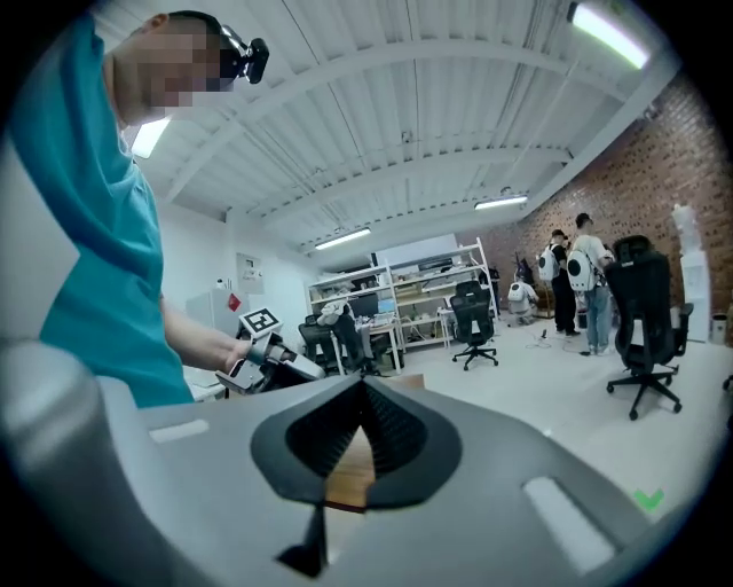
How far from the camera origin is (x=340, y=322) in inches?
90.20

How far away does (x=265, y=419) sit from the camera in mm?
55

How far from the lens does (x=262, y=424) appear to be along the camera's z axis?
5.2cm
